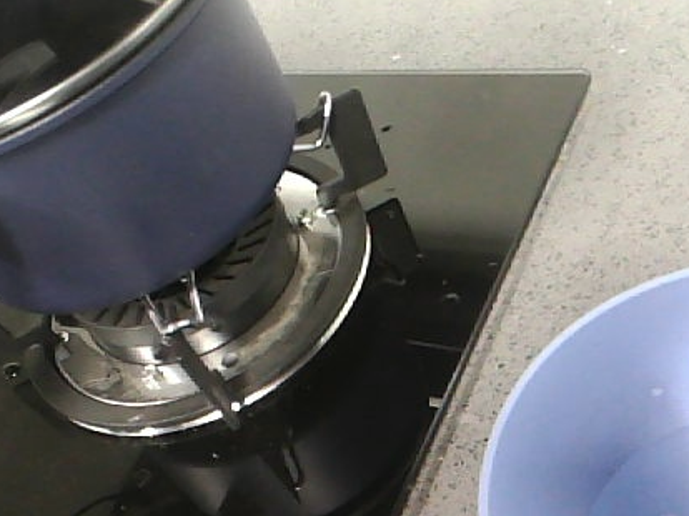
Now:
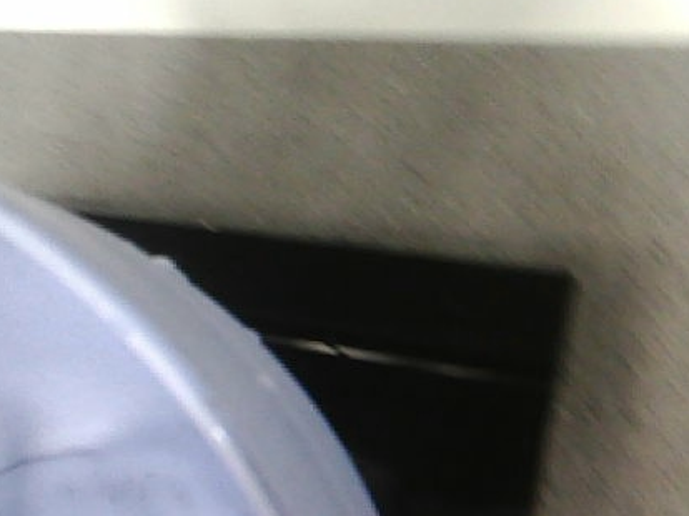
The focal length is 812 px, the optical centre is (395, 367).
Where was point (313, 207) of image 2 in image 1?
[385, 66]
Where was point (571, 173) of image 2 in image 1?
[593, 35]
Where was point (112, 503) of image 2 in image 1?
out of view
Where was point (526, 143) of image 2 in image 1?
[561, 22]
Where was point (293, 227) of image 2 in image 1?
[367, 76]
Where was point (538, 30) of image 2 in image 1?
out of view
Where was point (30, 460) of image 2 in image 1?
out of view
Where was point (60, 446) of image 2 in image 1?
out of view
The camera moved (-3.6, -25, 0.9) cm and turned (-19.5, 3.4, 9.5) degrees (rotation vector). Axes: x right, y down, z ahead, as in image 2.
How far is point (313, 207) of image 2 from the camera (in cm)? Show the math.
Same point in image 1: (385, 66)
Lens distortion: small
Corrected for the turn = (385, 66) rotated by (19.5, -3.4, -9.5) degrees = (242, -299)
Shift in y = -299 - 207 = -506 px
Pixels from centre = -299 - 367 = -666 px
Depth = (focal length × move down - pixels from centre × move ahead) / shift = (812 × (-25) - (-666) × 0.9) / (-506) = (-20300 - (-599.4)) / (-506) = -19700.6 / (-506) = 38.9 cm
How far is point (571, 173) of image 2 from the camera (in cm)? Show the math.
Same point in image 1: (593, 35)
Lens distortion: small
Corrected for the turn = (593, 35) rotated by (19.5, -3.4, -9.5) degrees = (487, -383)
Shift in y = -383 - 173 = -556 px
Pixels from centre = -383 - 367 = -750 px
Depth = (focal length × move down - pixels from centre × move ahead) / shift = (812 × (-25) - (-750) × 0.9) / (-556) = (-20300 - (-675)) / (-556) = -19625 / (-556) = 35.3 cm
